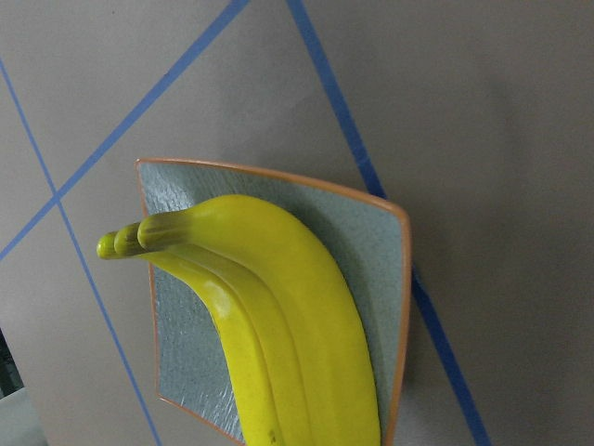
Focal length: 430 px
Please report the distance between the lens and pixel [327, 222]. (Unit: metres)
0.239 m.
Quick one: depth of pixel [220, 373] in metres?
It's roughly 0.332 m from the lens.
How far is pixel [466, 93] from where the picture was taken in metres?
I'd estimate 0.228 m.
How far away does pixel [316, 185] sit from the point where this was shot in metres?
0.228 m.
